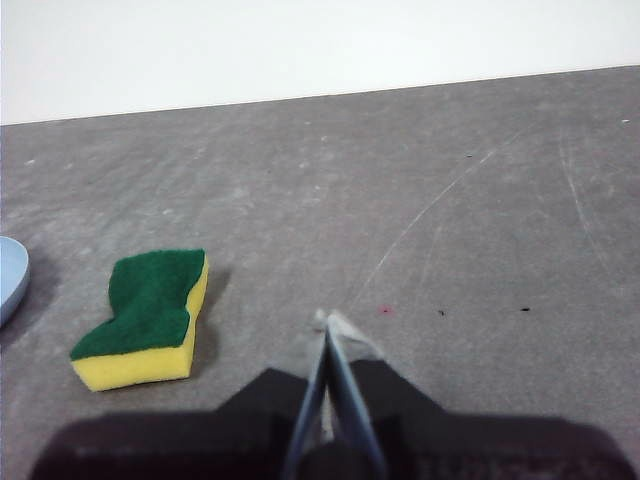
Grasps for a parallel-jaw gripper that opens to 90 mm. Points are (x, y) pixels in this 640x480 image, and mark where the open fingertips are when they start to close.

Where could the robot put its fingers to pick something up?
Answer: [[98, 316], [217, 306]]

